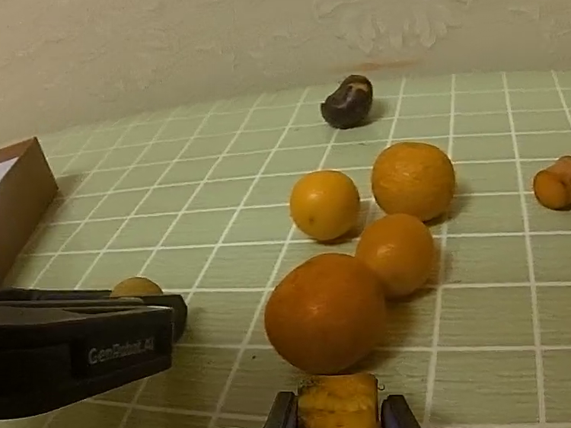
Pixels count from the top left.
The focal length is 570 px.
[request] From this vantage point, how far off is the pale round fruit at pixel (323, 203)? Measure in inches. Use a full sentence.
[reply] The pale round fruit at pixel (323, 203) has a depth from the camera of 10.1 inches.
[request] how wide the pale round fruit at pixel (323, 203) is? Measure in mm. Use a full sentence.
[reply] The true width of the pale round fruit at pixel (323, 203) is 32 millimeters.
